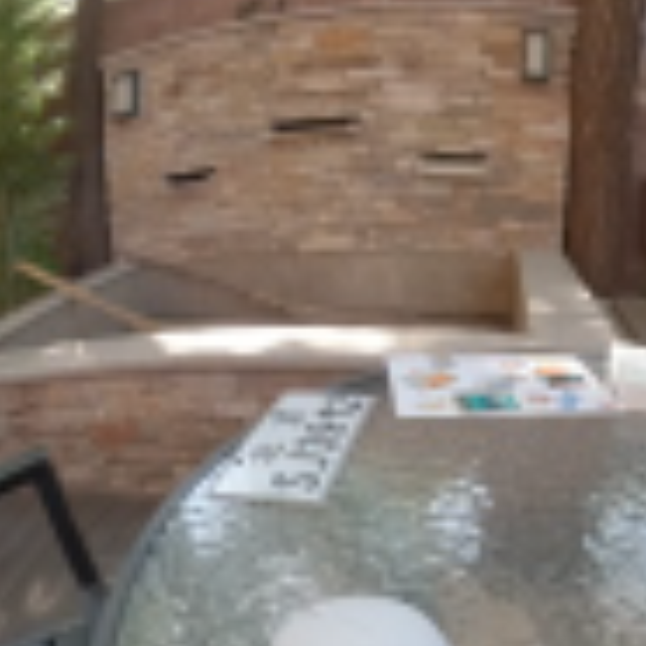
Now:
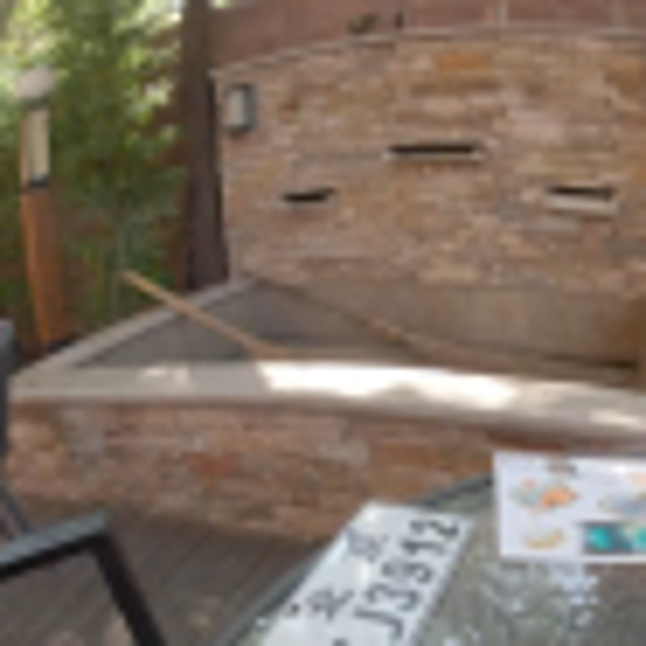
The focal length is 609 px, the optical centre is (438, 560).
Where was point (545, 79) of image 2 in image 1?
[421, 52]
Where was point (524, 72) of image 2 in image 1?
[401, 46]
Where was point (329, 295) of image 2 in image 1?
[210, 270]
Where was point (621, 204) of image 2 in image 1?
[492, 167]
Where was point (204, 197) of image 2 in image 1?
[90, 184]
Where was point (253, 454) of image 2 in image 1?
[151, 418]
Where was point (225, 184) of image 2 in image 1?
[110, 169]
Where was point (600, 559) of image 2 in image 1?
[477, 414]
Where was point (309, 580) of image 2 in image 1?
[245, 444]
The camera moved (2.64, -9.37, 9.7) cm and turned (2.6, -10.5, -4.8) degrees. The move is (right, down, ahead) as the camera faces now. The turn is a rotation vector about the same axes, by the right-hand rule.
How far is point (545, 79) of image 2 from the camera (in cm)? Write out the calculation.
In image 1: (421, 52)
Lens distortion: too large to triangulate
Depth ≈ 218.4 cm
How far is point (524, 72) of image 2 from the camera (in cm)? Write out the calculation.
In image 1: (401, 46)
Lens distortion: too large to triangulate
Depth ≈ 218.3 cm
